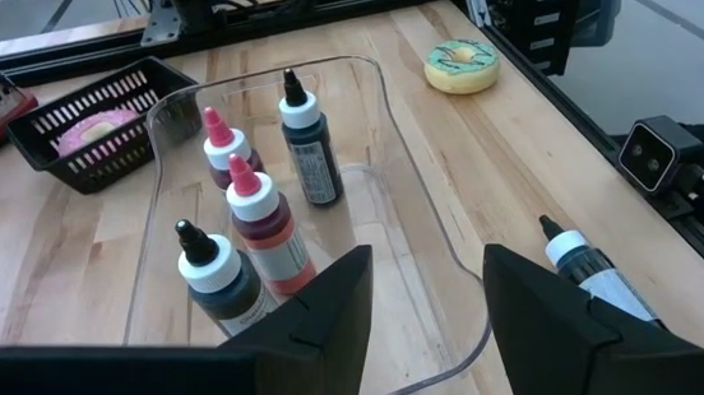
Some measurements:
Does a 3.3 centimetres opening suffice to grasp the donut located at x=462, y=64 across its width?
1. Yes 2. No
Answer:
2
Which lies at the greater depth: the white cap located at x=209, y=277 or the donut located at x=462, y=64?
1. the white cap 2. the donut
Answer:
2
